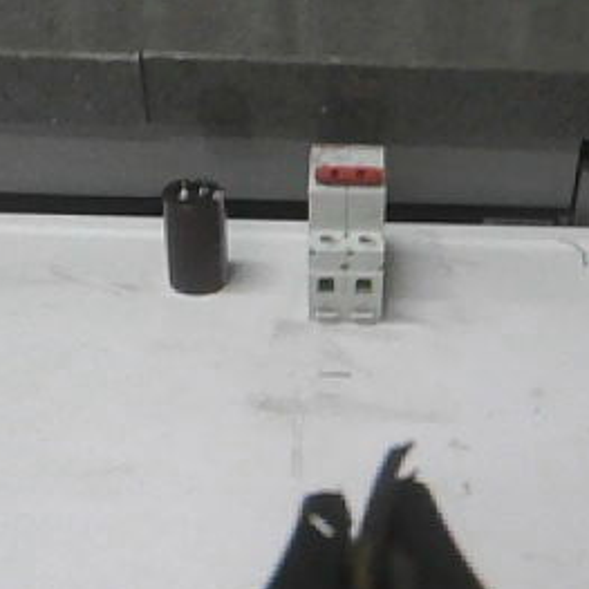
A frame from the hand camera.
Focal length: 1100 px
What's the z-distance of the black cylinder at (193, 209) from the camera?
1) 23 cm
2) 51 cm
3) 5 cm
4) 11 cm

2)

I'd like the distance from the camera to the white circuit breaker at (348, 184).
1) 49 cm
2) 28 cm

1)

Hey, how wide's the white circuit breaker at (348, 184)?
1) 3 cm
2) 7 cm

1)

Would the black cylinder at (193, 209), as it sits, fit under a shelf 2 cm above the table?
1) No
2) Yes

1)

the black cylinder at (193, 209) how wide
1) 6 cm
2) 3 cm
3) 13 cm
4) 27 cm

2)

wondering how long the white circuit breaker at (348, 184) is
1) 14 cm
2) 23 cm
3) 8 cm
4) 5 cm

3)

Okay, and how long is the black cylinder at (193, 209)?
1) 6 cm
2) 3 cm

1)

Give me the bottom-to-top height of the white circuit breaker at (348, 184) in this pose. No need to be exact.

7 cm

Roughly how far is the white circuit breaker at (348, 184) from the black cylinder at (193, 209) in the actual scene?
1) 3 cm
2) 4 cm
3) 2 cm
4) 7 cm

4)

